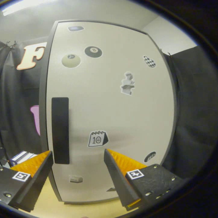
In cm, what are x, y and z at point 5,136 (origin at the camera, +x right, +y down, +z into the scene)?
(-77.6, 25.2, 42.0)

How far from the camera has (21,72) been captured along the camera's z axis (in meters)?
0.482

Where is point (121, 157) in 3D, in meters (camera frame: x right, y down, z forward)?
(0.023, 0.076, 0.126)

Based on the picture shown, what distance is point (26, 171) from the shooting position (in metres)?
0.055

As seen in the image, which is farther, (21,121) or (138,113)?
(21,121)

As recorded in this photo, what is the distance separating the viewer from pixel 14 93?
470 millimetres

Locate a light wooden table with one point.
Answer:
[47, 202]

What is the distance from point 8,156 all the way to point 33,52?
3.466 feet

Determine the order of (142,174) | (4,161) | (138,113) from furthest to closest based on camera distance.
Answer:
(4,161), (138,113), (142,174)

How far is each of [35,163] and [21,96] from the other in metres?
0.684

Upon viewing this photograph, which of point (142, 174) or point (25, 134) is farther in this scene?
point (25, 134)

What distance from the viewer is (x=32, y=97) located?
51.8cm

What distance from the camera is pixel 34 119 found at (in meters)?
0.518

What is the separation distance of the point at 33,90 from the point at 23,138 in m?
0.412

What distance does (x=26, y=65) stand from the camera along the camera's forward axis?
492 mm

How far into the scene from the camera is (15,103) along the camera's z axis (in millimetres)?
473

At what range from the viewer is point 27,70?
0.498 m

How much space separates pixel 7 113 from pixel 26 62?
0.491 m
